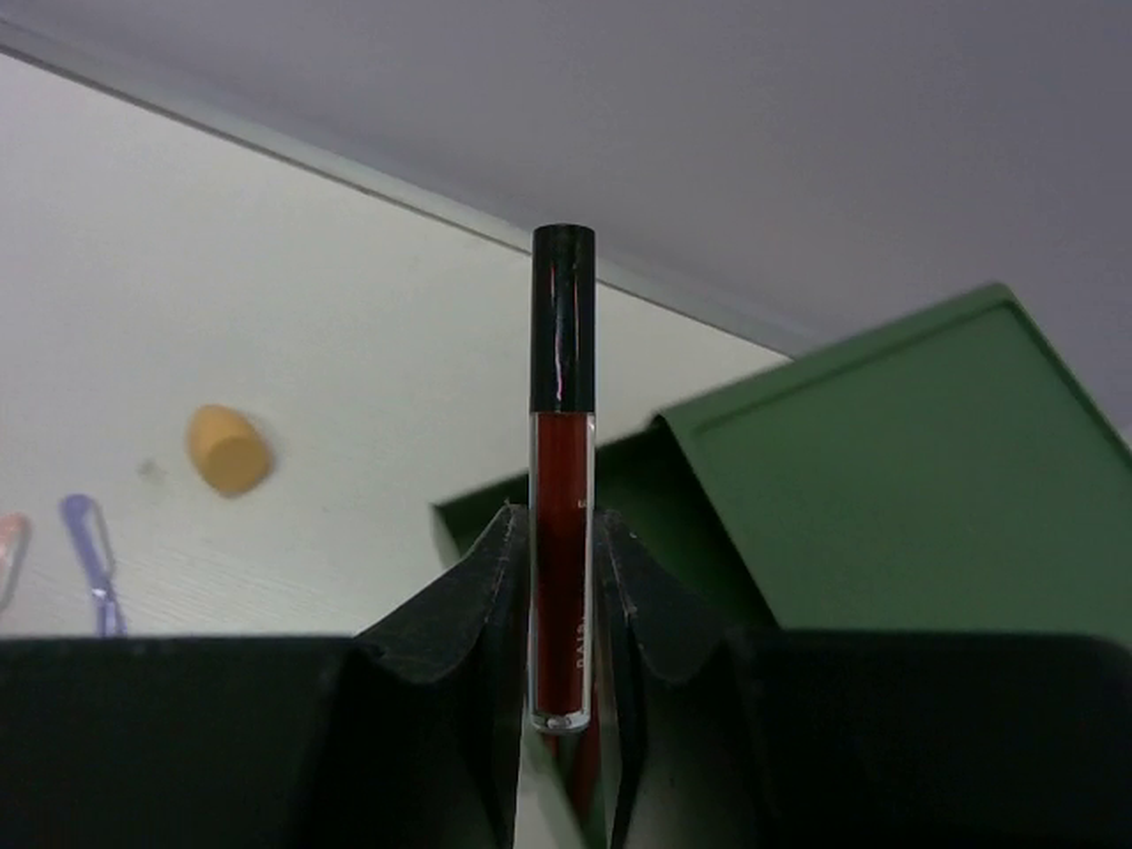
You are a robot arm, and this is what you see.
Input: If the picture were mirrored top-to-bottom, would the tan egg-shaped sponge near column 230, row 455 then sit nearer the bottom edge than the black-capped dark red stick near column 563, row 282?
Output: no
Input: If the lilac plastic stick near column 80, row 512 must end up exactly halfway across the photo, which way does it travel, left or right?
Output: right
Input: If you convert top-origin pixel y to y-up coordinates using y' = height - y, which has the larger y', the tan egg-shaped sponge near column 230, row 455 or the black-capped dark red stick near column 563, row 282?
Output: the black-capped dark red stick
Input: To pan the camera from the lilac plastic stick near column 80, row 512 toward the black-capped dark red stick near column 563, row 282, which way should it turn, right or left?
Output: right
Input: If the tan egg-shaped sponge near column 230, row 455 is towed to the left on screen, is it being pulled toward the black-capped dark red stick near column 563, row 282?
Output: no
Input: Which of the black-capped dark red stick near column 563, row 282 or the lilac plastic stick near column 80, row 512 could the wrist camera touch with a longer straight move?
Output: the lilac plastic stick
